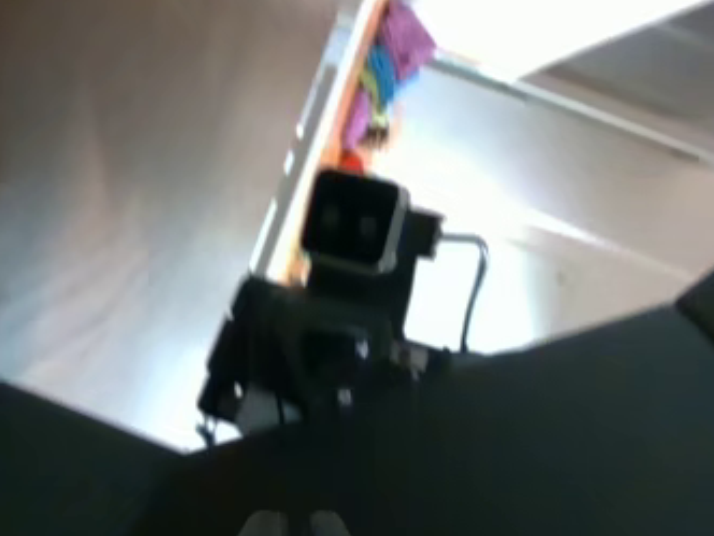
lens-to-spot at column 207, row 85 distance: 42.2 centimeters.
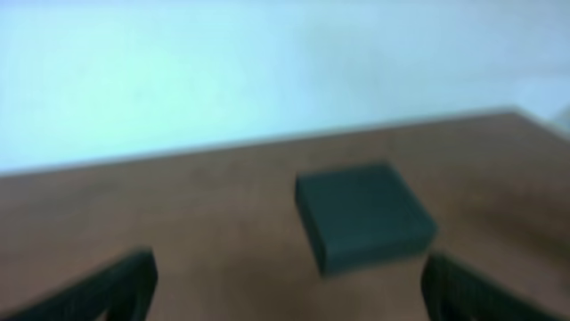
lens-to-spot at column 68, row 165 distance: 68.8 centimeters.
